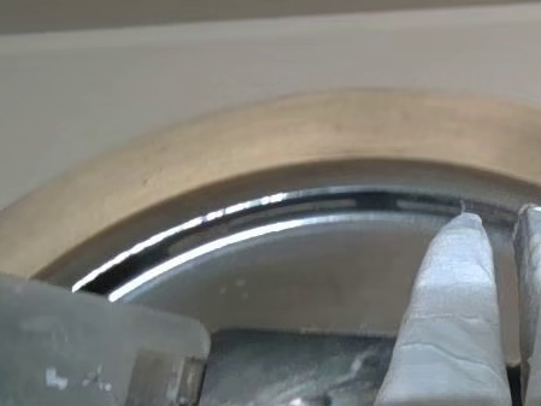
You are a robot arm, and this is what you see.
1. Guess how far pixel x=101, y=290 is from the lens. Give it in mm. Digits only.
222
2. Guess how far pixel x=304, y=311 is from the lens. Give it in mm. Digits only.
213
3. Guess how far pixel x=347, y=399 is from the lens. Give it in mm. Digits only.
195
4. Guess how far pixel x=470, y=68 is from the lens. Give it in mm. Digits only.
259
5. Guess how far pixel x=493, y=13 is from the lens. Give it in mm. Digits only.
271
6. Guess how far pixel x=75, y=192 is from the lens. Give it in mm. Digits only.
245
